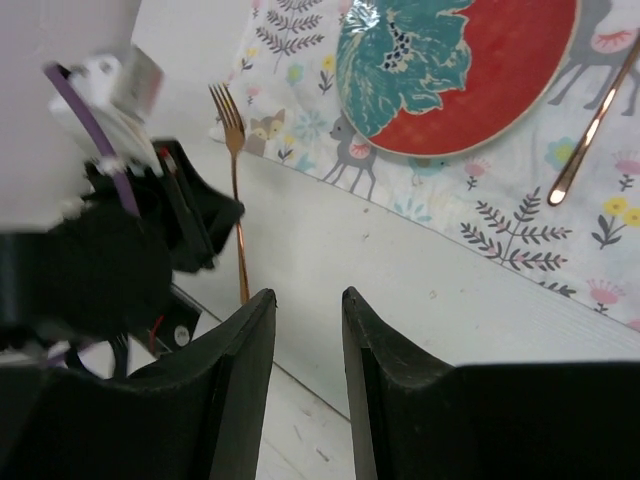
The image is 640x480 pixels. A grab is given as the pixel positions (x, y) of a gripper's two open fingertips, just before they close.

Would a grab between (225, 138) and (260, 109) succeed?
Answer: Yes

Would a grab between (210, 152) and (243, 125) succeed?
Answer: No

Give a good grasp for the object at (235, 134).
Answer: [[222, 130], [249, 91]]

